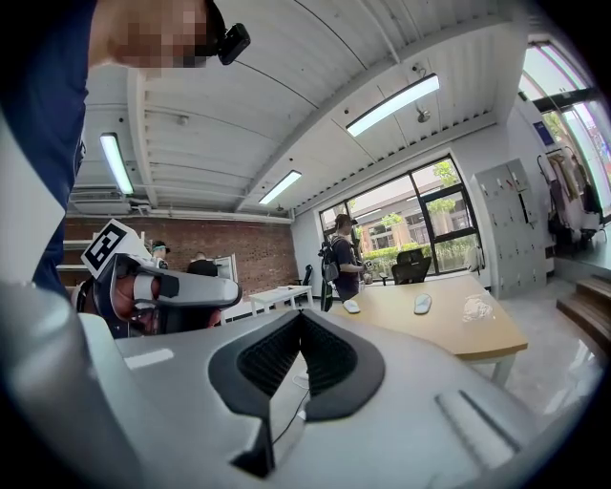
What's the camera depth reading for the point at [344, 127] in m? Number only.
Answer:
1.66
What's the camera depth reading for the point at [304, 213] in m? Number only.
Answer:
4.22
What's the camera depth reading for the point at [204, 199] in m? Number only.
Answer:
2.70
What's the camera depth reading for the point at [261, 291] in m? Number only.
Answer:
3.47
